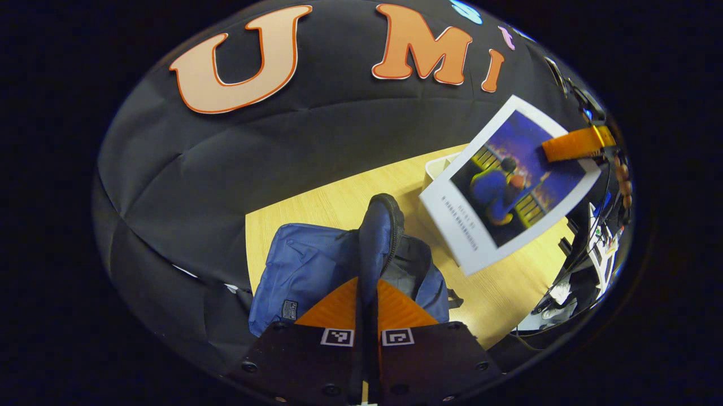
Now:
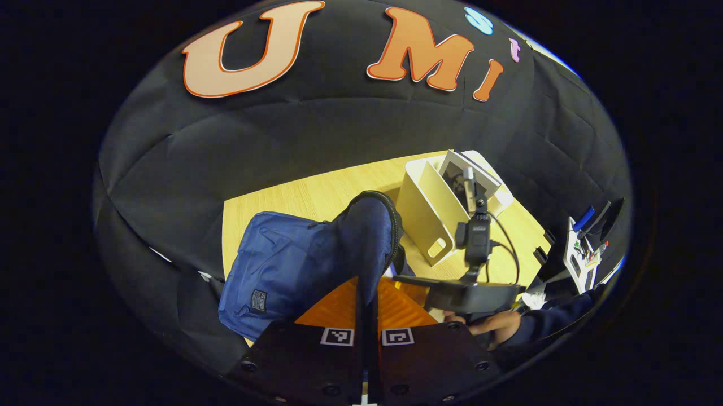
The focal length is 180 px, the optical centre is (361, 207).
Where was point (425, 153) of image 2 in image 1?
[441, 149]
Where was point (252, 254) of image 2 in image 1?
[281, 265]
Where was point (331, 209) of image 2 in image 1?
[354, 216]
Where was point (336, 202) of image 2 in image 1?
[358, 208]
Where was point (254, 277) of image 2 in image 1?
[284, 287]
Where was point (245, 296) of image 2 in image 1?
[276, 306]
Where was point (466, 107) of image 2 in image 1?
[476, 99]
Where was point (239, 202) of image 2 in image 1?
[261, 215]
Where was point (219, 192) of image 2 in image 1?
[238, 206]
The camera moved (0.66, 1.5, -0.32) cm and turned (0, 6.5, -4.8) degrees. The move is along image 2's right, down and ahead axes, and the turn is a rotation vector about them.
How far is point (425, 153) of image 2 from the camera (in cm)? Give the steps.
In image 1: (441, 149)
Lens distortion: too large to triangulate
Depth ≈ 76.2 cm
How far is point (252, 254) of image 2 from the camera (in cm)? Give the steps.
In image 1: (281, 265)
Lens distortion: too large to triangulate
Depth ≈ 31.0 cm
